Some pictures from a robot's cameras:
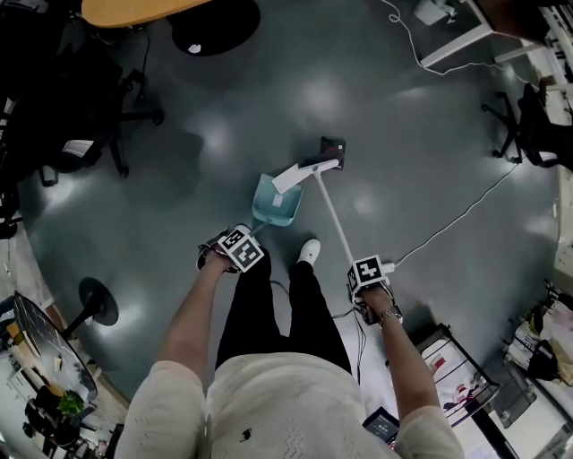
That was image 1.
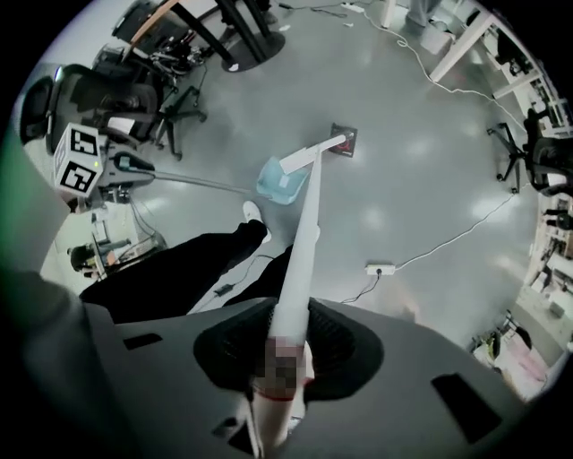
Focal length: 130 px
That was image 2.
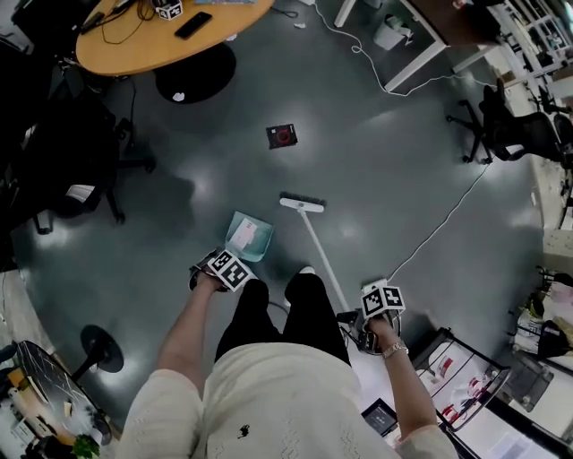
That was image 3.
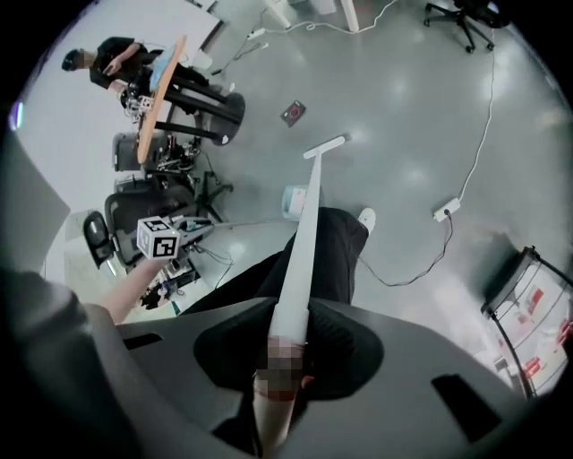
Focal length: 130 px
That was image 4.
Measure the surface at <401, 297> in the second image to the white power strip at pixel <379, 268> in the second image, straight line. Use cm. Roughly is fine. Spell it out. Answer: Thirty-eight centimetres.
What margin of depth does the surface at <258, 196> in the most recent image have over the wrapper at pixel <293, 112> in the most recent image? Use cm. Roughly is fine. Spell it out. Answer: Thirty-two centimetres.
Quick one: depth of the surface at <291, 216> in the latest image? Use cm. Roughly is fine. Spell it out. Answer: Ninety-nine centimetres.
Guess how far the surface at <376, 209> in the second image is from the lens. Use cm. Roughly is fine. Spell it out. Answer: Seventy-one centimetres.
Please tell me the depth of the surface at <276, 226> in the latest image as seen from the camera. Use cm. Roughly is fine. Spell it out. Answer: One hundred thirteen centimetres.
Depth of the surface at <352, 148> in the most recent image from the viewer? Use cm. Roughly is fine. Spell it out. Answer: Seventy-two centimetres.
